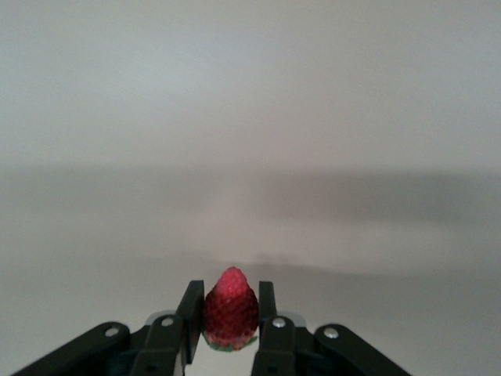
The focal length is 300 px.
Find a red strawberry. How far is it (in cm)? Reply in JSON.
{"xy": [230, 307], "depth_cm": 14.4}
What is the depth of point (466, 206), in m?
0.18
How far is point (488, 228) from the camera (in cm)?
17.8
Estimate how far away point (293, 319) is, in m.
0.21
